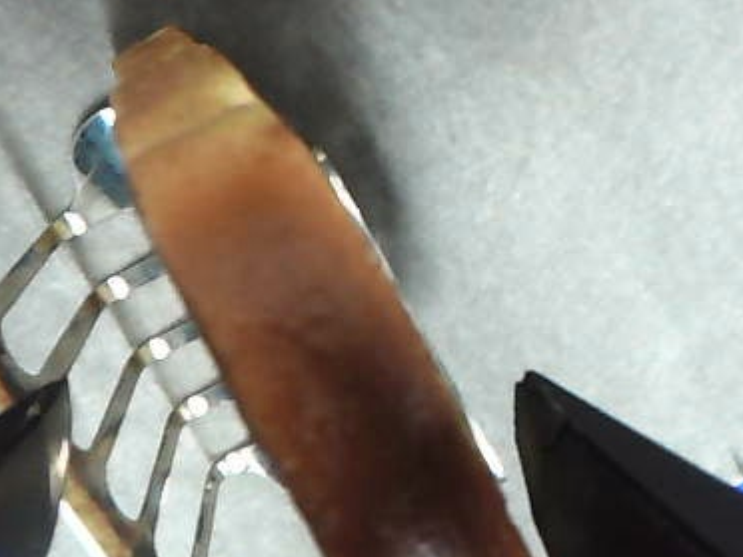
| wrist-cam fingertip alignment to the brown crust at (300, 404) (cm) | 0.0 left and 1.3 up |
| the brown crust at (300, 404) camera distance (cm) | 10.8 |
